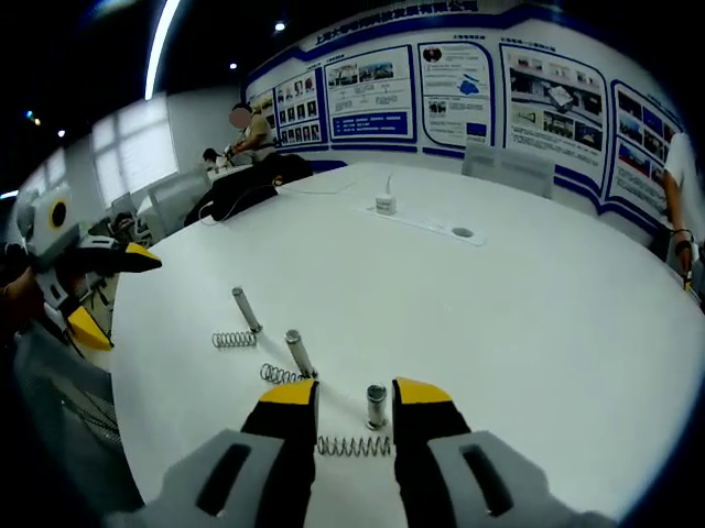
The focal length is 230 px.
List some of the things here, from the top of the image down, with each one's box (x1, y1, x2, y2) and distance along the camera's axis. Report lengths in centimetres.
1. blue white poster board: [325, 46, 415, 141], 194.6 cm
2. blue white poster board: [274, 70, 325, 147], 262.6 cm
3. grey chair: [462, 143, 555, 198], 70.9 cm
4. grey chair: [148, 168, 212, 237], 112.2 cm
5. silver metal pin: [231, 286, 263, 333], 20.6 cm
6. silver metal pin: [285, 329, 317, 378], 15.7 cm
7. metal spring: [212, 331, 257, 348], 22.3 cm
8. metal spring: [260, 363, 306, 385], 18.8 cm
9. silver metal pin: [367, 385, 387, 430], 11.9 cm
10. metal spring: [317, 436, 392, 458], 13.1 cm

